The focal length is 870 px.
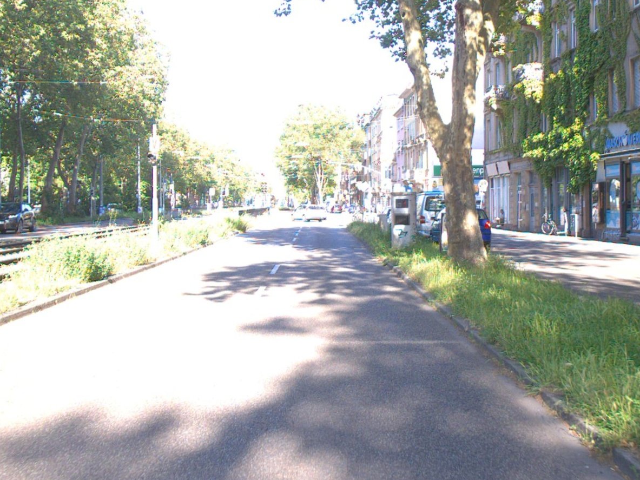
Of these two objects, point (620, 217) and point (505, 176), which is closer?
point (620, 217)

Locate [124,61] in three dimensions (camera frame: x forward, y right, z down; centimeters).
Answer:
(6935, -1554, -1353)

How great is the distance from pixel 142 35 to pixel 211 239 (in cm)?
4416

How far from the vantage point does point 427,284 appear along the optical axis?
50.9ft

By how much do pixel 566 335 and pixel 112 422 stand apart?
424cm

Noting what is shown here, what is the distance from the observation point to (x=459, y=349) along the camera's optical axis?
31.7 ft

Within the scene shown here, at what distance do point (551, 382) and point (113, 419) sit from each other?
138 inches

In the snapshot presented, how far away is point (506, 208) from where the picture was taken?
55.7 m

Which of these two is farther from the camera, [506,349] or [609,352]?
[506,349]

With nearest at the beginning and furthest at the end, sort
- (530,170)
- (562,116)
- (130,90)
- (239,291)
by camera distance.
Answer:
(239,291) → (562,116) → (530,170) → (130,90)

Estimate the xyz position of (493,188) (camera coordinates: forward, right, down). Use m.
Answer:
(58.71, 11.74, -3.30)

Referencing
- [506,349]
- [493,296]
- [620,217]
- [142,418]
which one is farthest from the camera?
[620,217]

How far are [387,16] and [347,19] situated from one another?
1.32 metres

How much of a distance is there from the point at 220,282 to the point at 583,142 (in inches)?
1043

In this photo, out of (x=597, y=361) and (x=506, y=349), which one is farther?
(x=506, y=349)

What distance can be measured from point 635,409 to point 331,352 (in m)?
4.19

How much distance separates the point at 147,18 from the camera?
71.2 m

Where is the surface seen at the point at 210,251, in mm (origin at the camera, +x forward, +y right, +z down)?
(28834, -3594, 346)

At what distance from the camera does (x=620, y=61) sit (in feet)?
115

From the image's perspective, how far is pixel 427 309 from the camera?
43.7 ft

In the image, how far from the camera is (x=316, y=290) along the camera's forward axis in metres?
16.0

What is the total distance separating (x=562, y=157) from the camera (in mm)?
42539

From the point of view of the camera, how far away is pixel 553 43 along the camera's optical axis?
146ft
